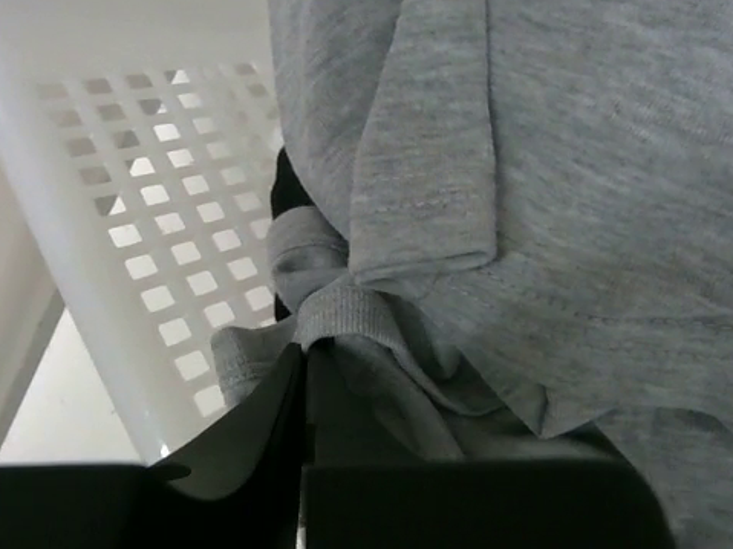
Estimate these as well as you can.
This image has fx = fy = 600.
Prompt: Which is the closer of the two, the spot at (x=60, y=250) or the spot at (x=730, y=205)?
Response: spot at (x=730, y=205)

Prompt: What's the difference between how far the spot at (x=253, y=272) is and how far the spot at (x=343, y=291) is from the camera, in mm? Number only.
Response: 45

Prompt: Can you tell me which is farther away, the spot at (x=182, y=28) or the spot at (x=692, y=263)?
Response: spot at (x=182, y=28)

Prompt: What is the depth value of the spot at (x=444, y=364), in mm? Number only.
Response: 135

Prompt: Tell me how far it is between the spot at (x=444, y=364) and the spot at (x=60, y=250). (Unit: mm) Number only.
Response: 101

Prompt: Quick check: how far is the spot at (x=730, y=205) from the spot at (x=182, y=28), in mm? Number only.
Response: 161

